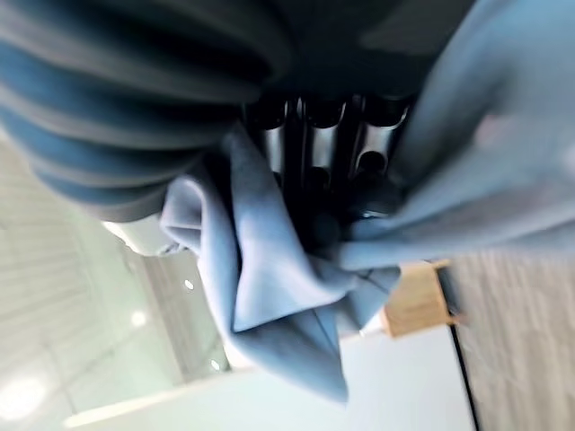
1. I need to know if the point at (73, 105) is closer than 5.7 centimeters to the camera. Yes or no?
no
2. please estimate depth for the point at (170, 15)
Measure in cm.
about 10.4 centimeters
3. What depth would a depth sensor at the camera report for the point at (47, 13) (cm)?
about 9.4 centimeters
4. What is the Euclidean distance between the point at (170, 15) and the point at (79, 73) (cm)?
about 4.1 centimeters
